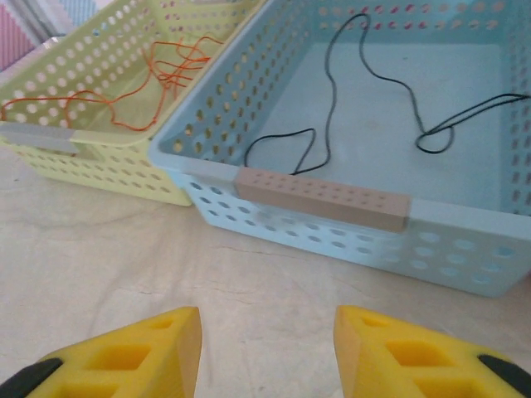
Query: Which thirds line would the blue basket at [465, 249] have to cross the centre of the frame to reach: left or right? Format: JSON
Result: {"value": "left"}
Query: If you cut the photo in half but wanted to keep the part of the yellow-green basket at [108, 170], which half would you throw away, right or left? Format: JSON
Result: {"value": "right"}
Query: Which side edge, right or left, would the blue basket at [465, 249] leave the frame through if it took the longest horizontal path out? Format: JSON
Result: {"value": "left"}
